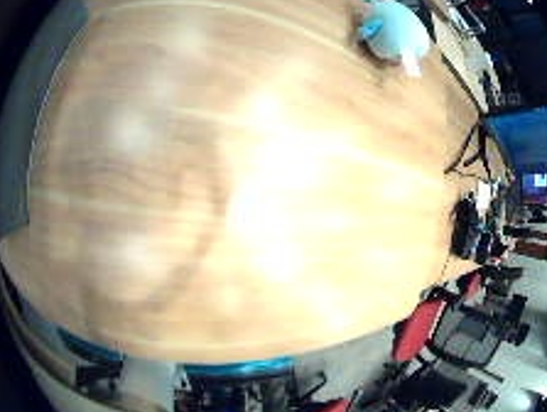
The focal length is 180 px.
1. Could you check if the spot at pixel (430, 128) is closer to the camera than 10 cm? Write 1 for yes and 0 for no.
0
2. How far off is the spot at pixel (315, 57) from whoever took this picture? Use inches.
8 in
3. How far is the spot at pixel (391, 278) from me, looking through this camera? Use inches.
11 in
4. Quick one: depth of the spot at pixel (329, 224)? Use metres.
0.23 m
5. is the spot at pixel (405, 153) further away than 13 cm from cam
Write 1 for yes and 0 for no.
1
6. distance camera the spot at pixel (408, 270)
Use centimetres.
29 cm
